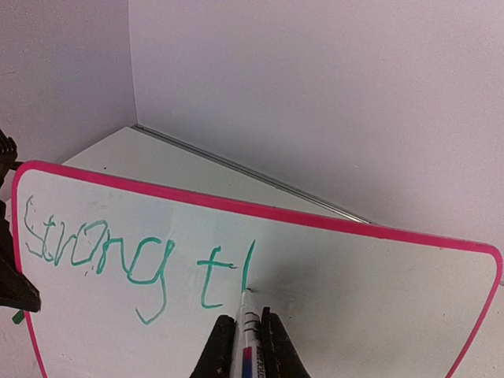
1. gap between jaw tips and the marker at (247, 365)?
About 0.032 m
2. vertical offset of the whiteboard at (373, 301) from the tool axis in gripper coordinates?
0.027 m down
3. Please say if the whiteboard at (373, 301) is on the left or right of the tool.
Right
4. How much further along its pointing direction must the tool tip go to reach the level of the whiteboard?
About 0.029 m
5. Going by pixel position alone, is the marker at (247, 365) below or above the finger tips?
Below
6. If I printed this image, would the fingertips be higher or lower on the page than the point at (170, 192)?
Lower
